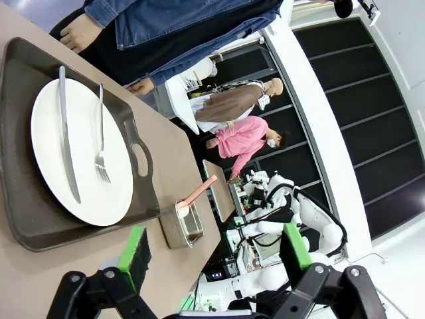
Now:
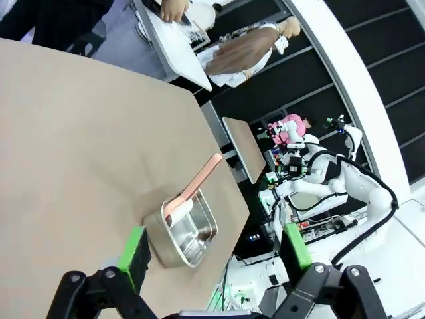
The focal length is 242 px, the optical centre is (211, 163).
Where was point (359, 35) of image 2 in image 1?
[337, 98]
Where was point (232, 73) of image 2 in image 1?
[217, 122]
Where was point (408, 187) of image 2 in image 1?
[370, 241]
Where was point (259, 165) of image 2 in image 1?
[229, 206]
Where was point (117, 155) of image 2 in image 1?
[145, 165]
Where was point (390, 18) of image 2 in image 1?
[370, 83]
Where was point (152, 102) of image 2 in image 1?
[163, 134]
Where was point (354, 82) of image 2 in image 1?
[326, 142]
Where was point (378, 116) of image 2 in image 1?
[345, 175]
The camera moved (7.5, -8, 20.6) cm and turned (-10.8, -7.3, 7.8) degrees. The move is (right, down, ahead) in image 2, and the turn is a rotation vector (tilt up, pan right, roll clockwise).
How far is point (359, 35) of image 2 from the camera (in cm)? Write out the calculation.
Same point in image 1: (337, 98)
Lens distortion: too large to triangulate
Estimated depth ≈ 349.3 cm
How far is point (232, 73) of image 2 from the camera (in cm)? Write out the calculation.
Same point in image 1: (217, 122)
Lens distortion: small
With the camera's turn undone = (217, 122) rotated by (10.8, 7.3, -7.8) degrees = (240, 70)
Shift in x = 240 - 232 = 8 px, too small to triangulate
Estimated depth ≈ 185.0 cm
